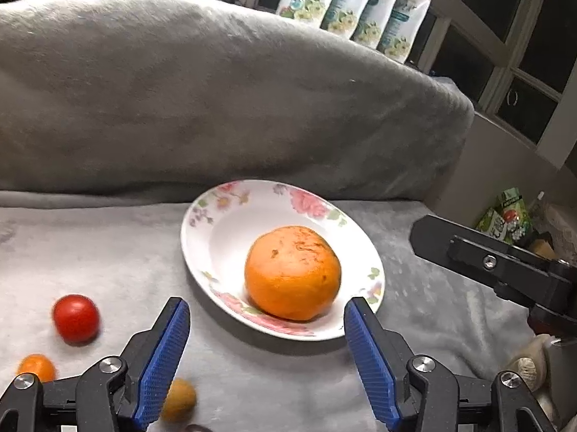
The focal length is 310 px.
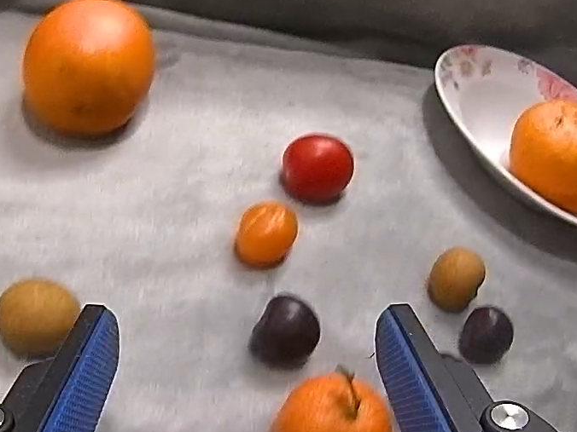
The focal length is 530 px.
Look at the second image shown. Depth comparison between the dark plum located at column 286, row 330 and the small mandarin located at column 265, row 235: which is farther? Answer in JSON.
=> {"estimate": "small mandarin"}
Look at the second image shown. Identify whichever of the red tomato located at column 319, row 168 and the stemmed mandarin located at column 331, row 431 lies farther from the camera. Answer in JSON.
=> {"estimate": "red tomato"}
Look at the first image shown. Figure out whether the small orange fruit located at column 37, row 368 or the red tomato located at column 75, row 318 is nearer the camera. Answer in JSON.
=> {"estimate": "small orange fruit"}
